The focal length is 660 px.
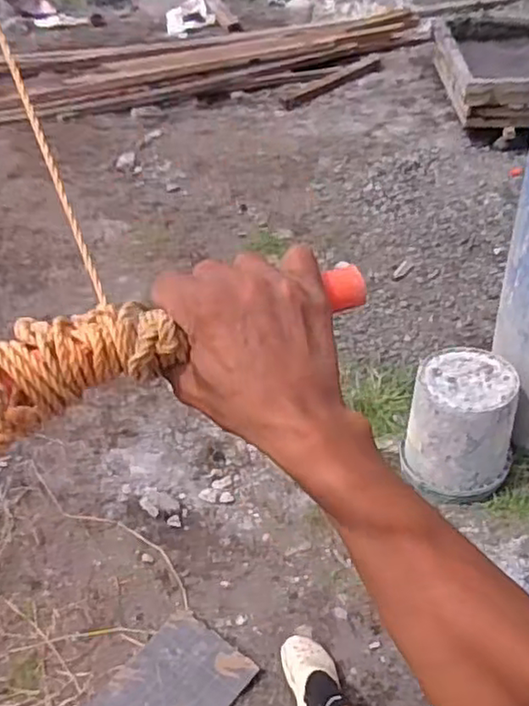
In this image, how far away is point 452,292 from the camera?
97.43 inches

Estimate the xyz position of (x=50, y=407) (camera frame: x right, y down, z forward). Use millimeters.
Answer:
(-115, 34, 377)

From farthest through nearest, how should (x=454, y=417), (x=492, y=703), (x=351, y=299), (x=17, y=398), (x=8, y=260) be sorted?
(x=8, y=260) > (x=454, y=417) > (x=351, y=299) > (x=17, y=398) > (x=492, y=703)

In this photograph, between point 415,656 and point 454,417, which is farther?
point 454,417

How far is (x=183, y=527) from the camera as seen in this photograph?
1674 mm

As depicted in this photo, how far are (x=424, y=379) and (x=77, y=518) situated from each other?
95.5 cm

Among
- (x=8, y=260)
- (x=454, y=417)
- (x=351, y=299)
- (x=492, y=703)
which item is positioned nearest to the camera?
(x=492, y=703)

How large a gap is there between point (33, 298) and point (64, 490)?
0.997 meters

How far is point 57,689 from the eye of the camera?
140.1 cm

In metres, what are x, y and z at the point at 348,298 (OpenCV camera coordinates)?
(0.054, -0.030, 0.416)

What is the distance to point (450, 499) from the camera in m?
1.642

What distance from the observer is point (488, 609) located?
317 mm

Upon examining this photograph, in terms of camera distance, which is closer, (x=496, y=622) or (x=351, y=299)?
(x=496, y=622)

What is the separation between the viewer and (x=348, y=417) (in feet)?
1.196

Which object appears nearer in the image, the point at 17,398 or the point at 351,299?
the point at 17,398

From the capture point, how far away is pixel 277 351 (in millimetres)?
365

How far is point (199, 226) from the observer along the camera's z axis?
2.815m

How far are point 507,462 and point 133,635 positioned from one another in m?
1.039

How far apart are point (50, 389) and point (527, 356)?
1.476 m

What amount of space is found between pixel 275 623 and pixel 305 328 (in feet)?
4.090

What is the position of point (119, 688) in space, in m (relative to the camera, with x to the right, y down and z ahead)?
(-0.313, 0.735, 1.373)

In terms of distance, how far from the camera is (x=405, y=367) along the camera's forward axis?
7.030 ft

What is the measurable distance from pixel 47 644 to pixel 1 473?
0.527 meters
